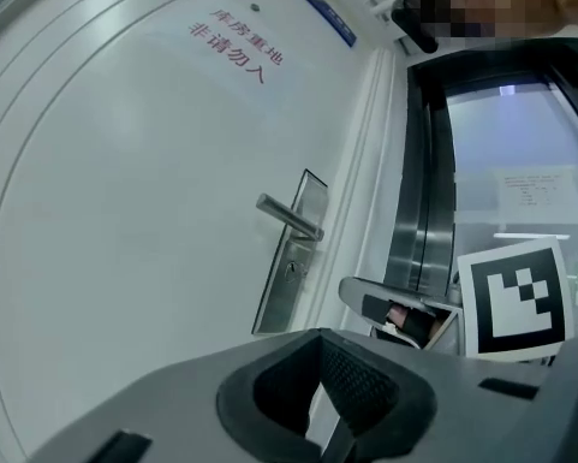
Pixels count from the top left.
Work out whether the point at (x=464, y=215) or the point at (x=282, y=96) is the more distant one. Answer: The point at (x=464, y=215)
I'd like to know the distance between the point at (x=451, y=231) and the point at (x=282, y=96). Answer: 667 millimetres
Tell me the distance from the viewpoint to the point at (x=305, y=180). Answer: 360 millimetres
Say which is more distant from the camera: the point at (x=376, y=304) or the point at (x=227, y=263). Answer: The point at (x=227, y=263)
Camera-to-point at (x=451, y=231) range? Answer: 493 millimetres
